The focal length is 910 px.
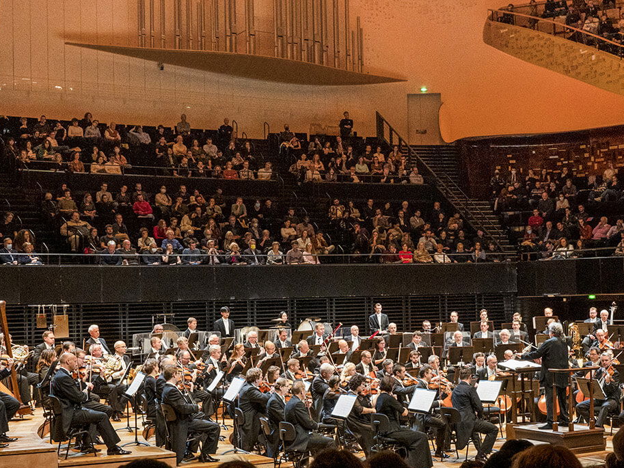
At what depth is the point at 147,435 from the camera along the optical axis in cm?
1308

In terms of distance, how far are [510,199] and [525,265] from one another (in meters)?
3.84

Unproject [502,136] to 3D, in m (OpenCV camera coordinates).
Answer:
(5.89, -3.01, 27.94)

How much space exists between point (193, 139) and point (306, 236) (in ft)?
16.3

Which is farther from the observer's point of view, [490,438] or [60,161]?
[60,161]

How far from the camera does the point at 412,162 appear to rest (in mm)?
27533

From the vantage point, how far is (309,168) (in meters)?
24.8

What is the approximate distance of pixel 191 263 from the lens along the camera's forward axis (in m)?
19.8

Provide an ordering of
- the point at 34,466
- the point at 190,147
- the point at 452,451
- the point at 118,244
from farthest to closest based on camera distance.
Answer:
the point at 190,147 > the point at 118,244 > the point at 452,451 > the point at 34,466

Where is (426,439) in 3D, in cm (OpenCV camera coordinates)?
(142, 256, 1113)

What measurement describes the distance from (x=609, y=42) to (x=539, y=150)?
427 cm

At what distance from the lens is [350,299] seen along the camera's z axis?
71.1 feet

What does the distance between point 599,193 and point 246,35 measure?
1142 centimetres

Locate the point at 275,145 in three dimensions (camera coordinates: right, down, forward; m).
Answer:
(-1.04, -2.56, 26.67)

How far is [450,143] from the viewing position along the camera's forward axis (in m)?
29.3

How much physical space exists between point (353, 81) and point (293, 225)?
8.57m

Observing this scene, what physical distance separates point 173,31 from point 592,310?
49.8ft

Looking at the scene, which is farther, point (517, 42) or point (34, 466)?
point (517, 42)

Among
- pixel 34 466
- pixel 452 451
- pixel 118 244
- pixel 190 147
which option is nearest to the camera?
pixel 34 466

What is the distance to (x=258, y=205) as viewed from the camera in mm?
22958

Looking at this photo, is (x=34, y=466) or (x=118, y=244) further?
(x=118, y=244)

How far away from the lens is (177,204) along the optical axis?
21995 mm

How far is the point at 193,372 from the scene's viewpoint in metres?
12.4
